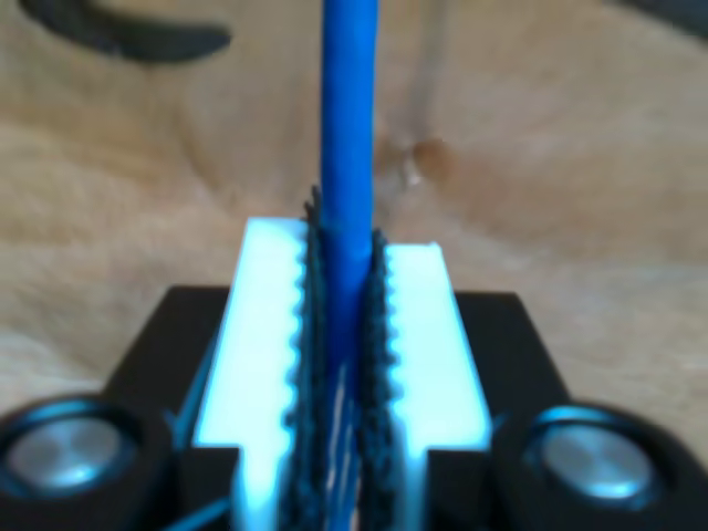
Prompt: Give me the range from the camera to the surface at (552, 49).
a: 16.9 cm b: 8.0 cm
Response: a

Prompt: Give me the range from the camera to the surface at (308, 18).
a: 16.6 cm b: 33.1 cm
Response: a

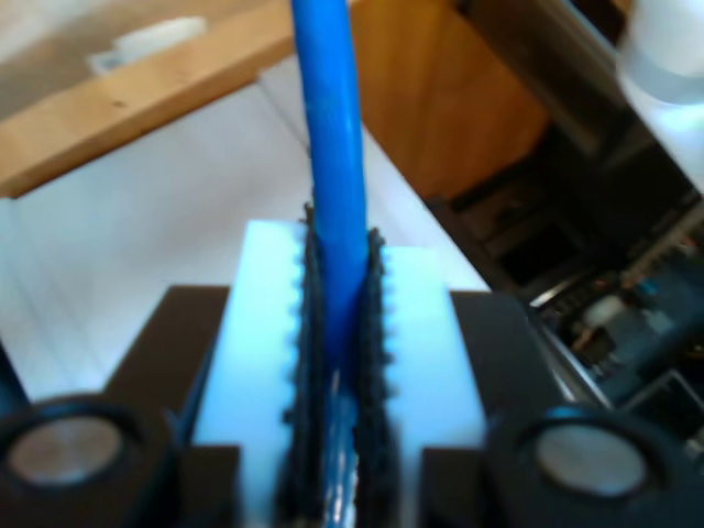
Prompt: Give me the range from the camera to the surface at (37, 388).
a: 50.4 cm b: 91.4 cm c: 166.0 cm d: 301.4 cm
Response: c

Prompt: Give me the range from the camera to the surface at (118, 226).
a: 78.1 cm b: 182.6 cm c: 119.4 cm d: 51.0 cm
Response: b

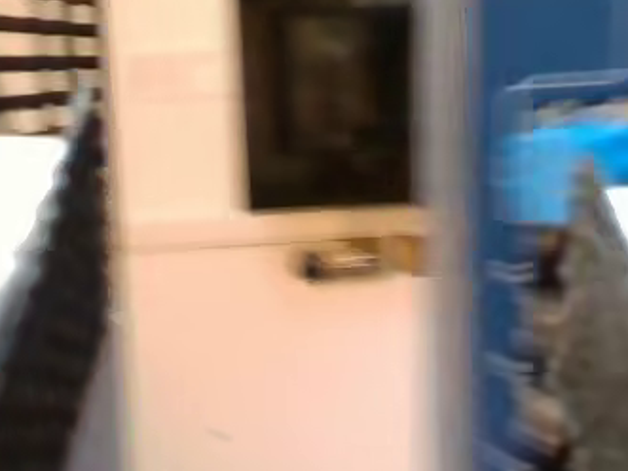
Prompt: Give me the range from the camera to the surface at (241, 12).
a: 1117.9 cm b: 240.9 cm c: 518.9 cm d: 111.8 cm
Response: d

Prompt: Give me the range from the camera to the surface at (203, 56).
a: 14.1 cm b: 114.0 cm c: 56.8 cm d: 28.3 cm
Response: b

